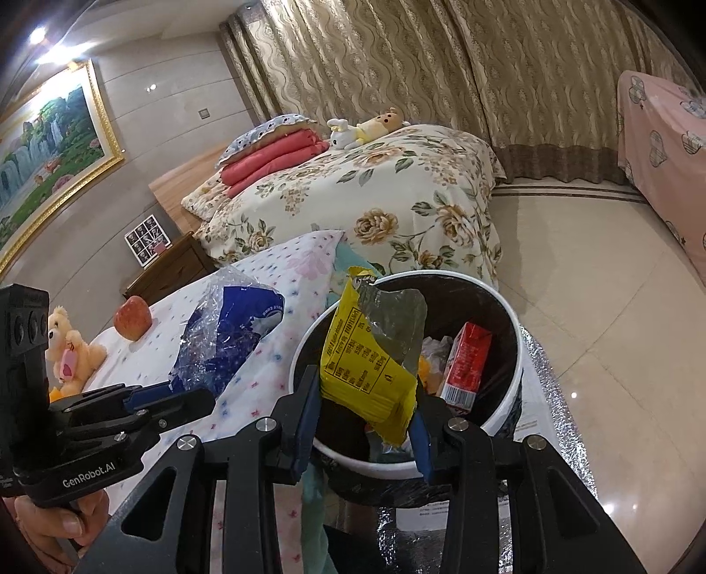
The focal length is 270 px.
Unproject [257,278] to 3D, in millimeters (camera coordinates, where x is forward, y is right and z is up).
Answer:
(378, -148, 36)

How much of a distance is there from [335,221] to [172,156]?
5.151ft

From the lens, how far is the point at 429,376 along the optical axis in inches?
11.14

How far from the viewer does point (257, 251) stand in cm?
118.8

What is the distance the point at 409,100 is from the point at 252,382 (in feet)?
6.205

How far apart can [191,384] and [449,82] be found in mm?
1911

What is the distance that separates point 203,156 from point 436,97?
5.546ft

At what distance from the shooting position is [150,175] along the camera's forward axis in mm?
1303

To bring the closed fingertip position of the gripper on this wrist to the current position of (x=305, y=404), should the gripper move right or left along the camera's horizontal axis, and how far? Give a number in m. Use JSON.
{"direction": "left", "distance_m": 0.020}

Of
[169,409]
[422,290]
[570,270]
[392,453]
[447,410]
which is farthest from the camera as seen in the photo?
[570,270]

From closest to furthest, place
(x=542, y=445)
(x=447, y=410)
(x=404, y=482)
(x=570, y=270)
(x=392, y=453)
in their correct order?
1. (x=542, y=445)
2. (x=447, y=410)
3. (x=404, y=482)
4. (x=392, y=453)
5. (x=570, y=270)

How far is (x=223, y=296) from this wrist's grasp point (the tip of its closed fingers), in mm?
96

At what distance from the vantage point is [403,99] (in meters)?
1.449

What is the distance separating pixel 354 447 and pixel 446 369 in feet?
0.399

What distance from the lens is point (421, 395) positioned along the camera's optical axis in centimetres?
9.5

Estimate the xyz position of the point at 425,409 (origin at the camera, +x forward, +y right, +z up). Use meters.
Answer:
(0.088, 0.023, -0.037)

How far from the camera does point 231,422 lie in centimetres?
18.8

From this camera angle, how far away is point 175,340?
340 millimetres

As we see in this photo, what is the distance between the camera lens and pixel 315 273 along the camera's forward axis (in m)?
0.349

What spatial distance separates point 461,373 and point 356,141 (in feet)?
4.001

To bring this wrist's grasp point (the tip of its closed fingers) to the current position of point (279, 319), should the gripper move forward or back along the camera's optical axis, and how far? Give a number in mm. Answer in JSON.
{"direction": "forward", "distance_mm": 45}

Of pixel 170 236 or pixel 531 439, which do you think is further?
pixel 170 236

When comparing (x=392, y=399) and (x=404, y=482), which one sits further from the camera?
(x=404, y=482)

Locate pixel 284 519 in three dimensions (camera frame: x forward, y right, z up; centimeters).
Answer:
(13.6, -5.1, -14.7)

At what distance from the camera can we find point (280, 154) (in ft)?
4.038

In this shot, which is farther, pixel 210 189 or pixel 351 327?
pixel 210 189

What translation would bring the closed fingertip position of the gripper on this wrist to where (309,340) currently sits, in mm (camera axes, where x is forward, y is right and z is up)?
(137, -51, -1)
